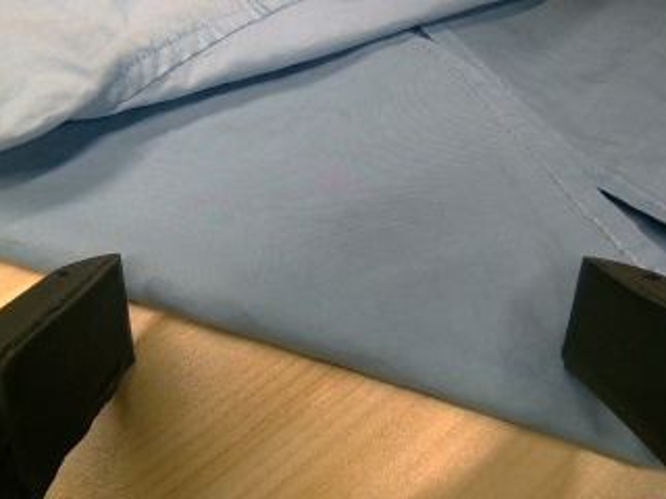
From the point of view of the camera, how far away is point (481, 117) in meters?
0.113

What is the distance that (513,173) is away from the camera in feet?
0.343

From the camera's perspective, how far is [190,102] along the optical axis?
0.109 meters

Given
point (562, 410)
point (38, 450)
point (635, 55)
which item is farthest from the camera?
point (635, 55)

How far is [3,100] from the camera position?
9.1cm

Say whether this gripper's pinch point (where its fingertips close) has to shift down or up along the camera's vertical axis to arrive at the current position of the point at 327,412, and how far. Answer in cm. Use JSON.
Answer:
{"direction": "down", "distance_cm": 2.6}

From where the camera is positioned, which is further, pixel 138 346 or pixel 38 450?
pixel 138 346

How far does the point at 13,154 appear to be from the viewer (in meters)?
0.100

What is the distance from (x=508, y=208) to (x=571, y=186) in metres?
0.017

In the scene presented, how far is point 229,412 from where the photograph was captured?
91 mm

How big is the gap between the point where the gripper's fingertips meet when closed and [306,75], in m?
0.055

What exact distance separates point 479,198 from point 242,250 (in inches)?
2.08

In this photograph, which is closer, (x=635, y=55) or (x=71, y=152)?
(x=71, y=152)

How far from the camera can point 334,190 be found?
0.335ft

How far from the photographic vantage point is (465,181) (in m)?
0.104

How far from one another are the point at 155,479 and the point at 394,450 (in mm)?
47

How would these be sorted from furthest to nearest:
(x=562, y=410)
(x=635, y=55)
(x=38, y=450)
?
(x=635, y=55) > (x=562, y=410) > (x=38, y=450)

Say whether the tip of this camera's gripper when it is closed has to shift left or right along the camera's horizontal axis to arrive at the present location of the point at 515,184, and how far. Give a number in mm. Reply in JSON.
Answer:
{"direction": "right", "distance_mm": 38}

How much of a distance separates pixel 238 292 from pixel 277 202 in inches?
0.87

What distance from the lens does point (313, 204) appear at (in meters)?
0.100

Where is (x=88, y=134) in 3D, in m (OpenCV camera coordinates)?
(-0.058, -0.027, 0.103)

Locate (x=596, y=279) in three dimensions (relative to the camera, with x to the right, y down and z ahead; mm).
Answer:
(45, 5, 79)

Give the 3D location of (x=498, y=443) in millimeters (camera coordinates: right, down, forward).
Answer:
(32, 38, 90)

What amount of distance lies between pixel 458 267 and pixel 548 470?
0.042m

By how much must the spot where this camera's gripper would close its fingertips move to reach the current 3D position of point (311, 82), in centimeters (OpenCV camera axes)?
(-0.9, -5.2, 0.5)

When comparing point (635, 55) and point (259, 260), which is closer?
point (259, 260)

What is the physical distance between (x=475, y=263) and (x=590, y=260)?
2.0 centimetres
